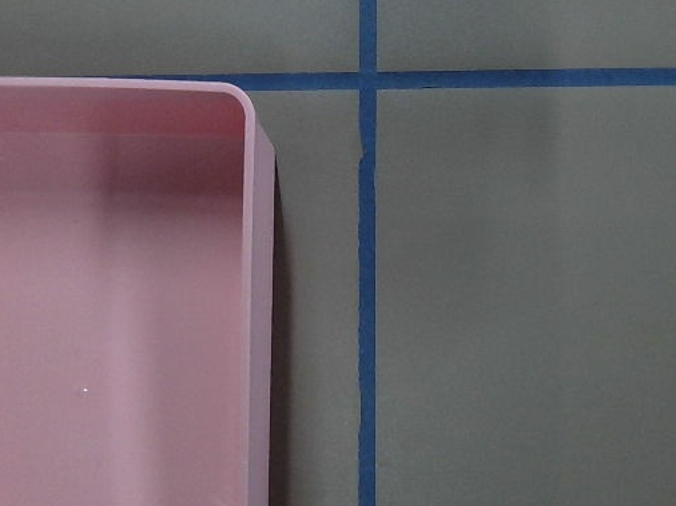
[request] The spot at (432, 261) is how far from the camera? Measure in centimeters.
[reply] Estimated at 36.4 centimeters.
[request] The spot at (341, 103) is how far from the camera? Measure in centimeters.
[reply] Estimated at 36.1 centimeters.
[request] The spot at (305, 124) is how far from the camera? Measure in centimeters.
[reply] Estimated at 36.3 centimeters.
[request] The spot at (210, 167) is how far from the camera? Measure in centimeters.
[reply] Estimated at 36.6 centimeters.
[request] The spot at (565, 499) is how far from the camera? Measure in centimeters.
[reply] Estimated at 36.8 centimeters.
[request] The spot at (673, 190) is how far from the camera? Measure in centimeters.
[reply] Estimated at 35.2 centimeters.
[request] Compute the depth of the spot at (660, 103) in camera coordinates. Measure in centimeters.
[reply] I'd estimate 34.9 centimeters.
